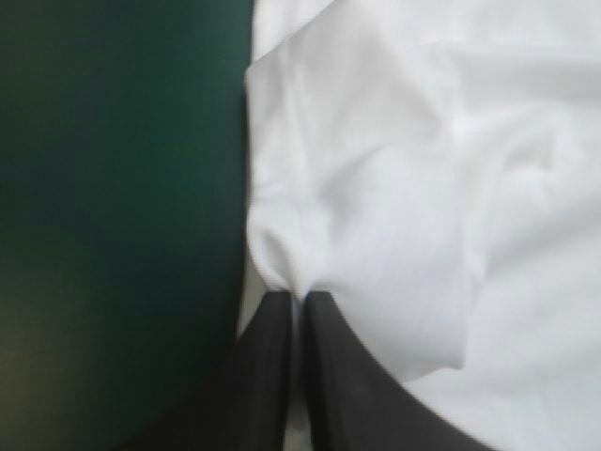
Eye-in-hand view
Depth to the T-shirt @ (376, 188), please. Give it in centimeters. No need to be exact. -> 17 centimeters
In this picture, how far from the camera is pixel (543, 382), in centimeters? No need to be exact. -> 20 centimeters
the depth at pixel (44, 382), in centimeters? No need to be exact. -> 18 centimeters
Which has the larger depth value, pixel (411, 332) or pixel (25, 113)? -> pixel (25, 113)
